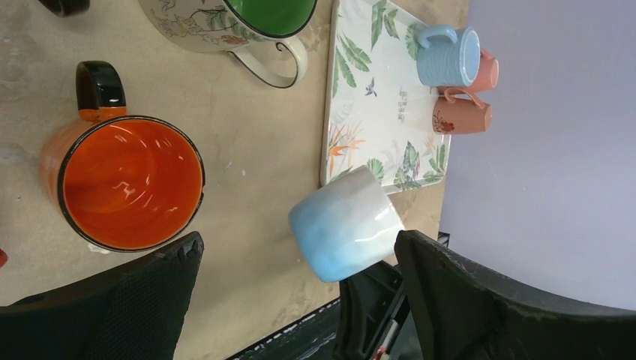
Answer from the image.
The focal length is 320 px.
> Which direction, left or right, would you tug the orange mug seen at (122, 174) to get it nearer the middle of the image?
Right.
> Ignoring the half of the frame that the orange mug is missing from, which half remains to look at, right or left?
Left.
> Reading the photo as a north-up map, which of the orange mug or the handle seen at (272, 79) would you reach first when walking in from its southern edge?
The orange mug.
> In the camera view, is neither 'the gripper is left of the handle' nor 'the handle is right of the gripper' false?
No.
